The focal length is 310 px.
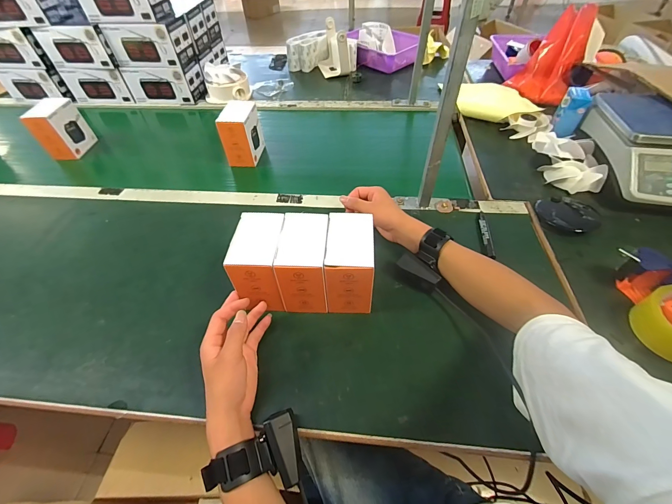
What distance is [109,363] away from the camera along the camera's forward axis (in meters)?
0.418

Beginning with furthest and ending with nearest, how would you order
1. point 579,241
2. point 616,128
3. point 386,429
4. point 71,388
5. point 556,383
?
point 616,128 > point 579,241 > point 71,388 > point 386,429 > point 556,383

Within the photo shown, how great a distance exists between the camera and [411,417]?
0.367 metres

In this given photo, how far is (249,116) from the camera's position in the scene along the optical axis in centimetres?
66.8

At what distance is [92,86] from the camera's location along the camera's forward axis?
90.6 centimetres

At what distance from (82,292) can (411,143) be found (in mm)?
851

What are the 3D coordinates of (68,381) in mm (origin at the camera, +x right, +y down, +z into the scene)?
(-354, 170, 404)

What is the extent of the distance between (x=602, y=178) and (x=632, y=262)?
22.9cm

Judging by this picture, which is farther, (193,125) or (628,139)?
(193,125)

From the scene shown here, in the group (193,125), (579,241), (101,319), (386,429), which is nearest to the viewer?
(386,429)

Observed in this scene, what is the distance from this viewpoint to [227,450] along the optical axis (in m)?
0.316

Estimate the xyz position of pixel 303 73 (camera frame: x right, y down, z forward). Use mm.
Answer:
(-114, -622, 1071)

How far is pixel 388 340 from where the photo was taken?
42.9 centimetres

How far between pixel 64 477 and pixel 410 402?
3.757ft

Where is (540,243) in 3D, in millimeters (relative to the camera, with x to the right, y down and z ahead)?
(357, -14, 536)

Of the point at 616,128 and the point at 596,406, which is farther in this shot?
the point at 616,128

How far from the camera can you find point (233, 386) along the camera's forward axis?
13.38 inches

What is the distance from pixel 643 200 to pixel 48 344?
100.0 centimetres

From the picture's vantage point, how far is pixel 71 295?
0.491m

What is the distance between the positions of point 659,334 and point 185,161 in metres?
1.215

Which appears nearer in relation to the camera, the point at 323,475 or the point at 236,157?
the point at 323,475

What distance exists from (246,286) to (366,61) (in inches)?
36.66

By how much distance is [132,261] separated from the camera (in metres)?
0.538
